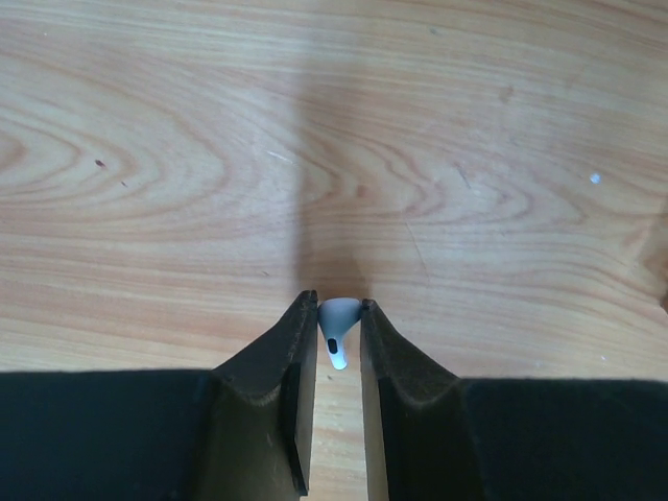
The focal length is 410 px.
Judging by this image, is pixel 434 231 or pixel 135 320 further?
pixel 135 320

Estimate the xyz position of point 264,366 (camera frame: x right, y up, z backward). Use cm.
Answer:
(-1.5, -2.3, -8.2)

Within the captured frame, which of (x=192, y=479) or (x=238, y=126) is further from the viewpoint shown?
(x=238, y=126)

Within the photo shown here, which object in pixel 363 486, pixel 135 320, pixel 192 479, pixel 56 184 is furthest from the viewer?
pixel 363 486

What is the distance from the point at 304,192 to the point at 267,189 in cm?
1.2

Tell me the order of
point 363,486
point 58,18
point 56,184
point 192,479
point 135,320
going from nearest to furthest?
point 192,479
point 58,18
point 56,184
point 135,320
point 363,486

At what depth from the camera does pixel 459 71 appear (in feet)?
0.381

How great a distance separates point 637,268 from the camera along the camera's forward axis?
0.142 metres

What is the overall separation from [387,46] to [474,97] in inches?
1.15

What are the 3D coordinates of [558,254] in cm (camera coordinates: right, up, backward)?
(7.6, 0.0, -14.1)

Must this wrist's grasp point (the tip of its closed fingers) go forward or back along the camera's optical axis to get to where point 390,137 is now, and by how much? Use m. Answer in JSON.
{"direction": "back", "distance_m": 0.024}

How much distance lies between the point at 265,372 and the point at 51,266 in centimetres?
12.3

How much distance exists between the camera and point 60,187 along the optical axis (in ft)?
0.453

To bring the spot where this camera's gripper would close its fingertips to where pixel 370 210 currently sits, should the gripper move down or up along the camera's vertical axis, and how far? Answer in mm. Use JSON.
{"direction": "up", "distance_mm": 33}

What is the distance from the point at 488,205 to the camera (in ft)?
0.440

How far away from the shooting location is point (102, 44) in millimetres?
117

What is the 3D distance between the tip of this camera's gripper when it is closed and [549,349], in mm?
87

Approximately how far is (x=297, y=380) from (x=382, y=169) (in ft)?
0.253

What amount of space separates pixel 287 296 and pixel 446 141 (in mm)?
79

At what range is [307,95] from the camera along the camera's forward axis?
0.121 metres

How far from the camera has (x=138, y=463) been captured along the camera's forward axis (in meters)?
0.030

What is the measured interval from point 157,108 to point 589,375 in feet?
0.622

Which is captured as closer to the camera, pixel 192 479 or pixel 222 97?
pixel 192 479

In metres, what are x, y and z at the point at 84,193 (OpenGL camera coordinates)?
(-0.088, 0.021, -0.139)

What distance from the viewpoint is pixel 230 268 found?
0.493 feet

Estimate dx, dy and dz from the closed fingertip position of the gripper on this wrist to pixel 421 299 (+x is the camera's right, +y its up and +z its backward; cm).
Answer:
(3.1, 0.2, -0.3)

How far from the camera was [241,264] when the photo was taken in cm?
14.9
